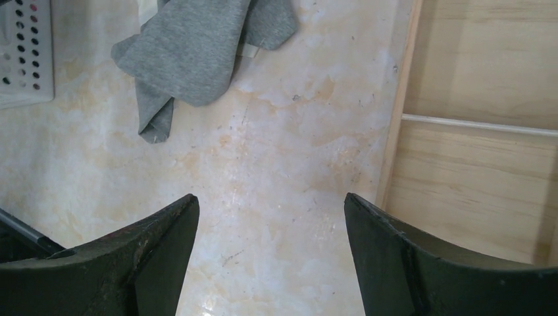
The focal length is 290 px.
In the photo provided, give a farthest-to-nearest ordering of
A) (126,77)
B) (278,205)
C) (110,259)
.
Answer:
(126,77) → (278,205) → (110,259)

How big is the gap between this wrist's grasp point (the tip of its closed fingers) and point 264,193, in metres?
0.124

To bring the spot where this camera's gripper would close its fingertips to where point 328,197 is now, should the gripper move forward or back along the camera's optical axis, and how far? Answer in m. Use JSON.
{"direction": "forward", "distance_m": 0.099}

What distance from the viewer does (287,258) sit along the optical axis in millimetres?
265

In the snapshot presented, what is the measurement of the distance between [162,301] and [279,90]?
0.203 metres

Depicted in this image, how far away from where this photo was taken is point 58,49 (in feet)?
1.274

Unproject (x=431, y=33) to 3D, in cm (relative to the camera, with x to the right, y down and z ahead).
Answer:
(11.4, -9.5, 21.2)

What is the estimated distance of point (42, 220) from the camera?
412 millimetres

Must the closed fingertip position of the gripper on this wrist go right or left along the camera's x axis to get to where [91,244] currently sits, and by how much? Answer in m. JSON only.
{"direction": "left", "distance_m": 0.050}

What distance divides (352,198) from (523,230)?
14.8 centimetres

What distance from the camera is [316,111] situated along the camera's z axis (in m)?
0.251

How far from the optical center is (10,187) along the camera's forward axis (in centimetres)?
44.1

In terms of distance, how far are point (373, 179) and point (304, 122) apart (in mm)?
77

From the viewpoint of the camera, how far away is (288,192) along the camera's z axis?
262 mm

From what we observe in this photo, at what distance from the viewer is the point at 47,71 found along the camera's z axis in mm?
387

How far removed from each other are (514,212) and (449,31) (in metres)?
0.138

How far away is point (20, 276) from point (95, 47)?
402mm

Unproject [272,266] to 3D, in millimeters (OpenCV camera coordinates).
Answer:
(-7, 102, 271)

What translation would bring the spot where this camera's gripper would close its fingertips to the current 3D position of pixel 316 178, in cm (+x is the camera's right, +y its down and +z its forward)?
(3.7, -0.4, 10.3)

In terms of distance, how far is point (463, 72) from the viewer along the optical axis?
205 mm

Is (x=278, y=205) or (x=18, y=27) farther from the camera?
(x=18, y=27)

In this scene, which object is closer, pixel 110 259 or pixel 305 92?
pixel 110 259

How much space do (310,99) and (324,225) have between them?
0.112 meters

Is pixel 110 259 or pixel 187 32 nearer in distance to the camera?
pixel 110 259

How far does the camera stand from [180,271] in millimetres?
121

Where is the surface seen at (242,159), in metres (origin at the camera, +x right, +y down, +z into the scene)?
(-0.036, 0.000, 0.280)

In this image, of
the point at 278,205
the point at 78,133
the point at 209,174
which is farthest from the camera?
the point at 78,133
